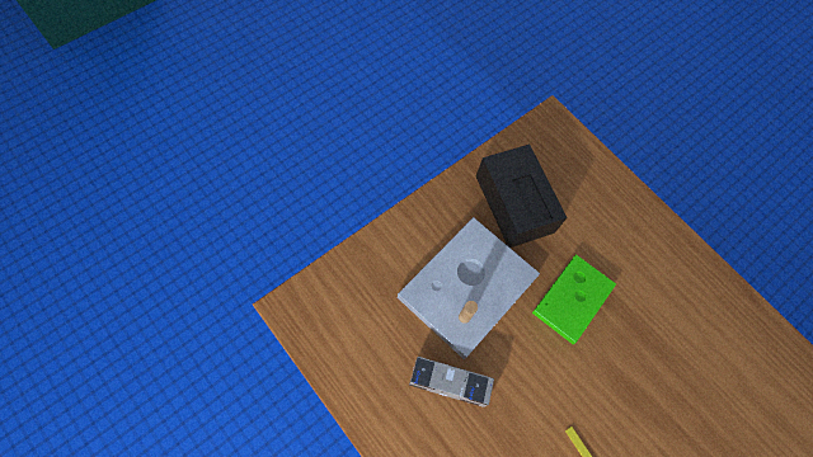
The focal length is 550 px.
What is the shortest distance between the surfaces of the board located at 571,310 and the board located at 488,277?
2.4 centimeters

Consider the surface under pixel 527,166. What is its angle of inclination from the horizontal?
0 degrees

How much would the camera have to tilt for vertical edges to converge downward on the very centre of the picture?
23 degrees

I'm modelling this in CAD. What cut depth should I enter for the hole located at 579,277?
0.6 centimeters

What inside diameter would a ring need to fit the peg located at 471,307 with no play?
1.7 centimeters

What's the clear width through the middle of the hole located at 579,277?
1.8 centimeters

